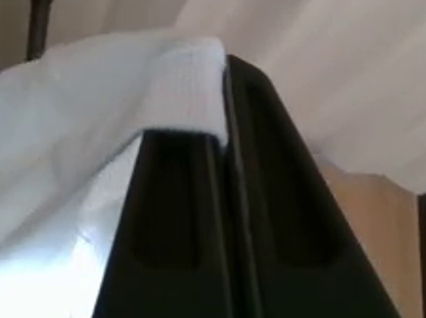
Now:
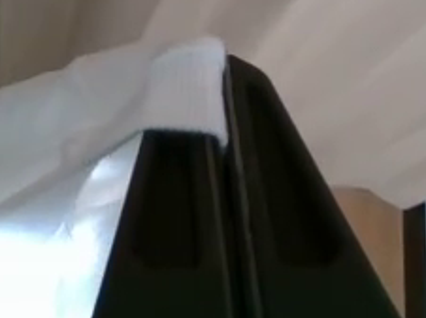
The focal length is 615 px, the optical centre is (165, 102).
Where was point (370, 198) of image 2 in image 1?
[385, 184]
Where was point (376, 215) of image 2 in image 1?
[391, 202]
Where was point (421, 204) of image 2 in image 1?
out of view
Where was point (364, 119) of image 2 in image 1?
[383, 103]
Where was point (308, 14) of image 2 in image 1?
out of view
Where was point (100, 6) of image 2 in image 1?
out of view
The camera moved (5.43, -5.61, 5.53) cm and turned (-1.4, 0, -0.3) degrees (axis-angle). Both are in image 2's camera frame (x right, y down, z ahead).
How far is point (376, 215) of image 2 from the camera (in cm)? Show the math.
Same point in image 1: (391, 202)
Lens distortion: small
Without the rotation = (391, 202) rotated by (1.4, 0, 0.3) degrees = (390, 188)
Disparity in y = 188 - 215 = -27 px
Pixels from centre = 188 - 102 = 86 px
Depth = (focal length × move down - pixels from centre × move ahead) / disparity = (615 × (-5.61) - 86 × 5.53) / (-27) = (-3450.15 - 475.58) / (-27) = -3925.73 / (-27) = 145.4 cm
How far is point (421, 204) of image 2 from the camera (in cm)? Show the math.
Same point in image 1: out of view, so can't triangulate
Estimated depth ≈ 141.8 cm
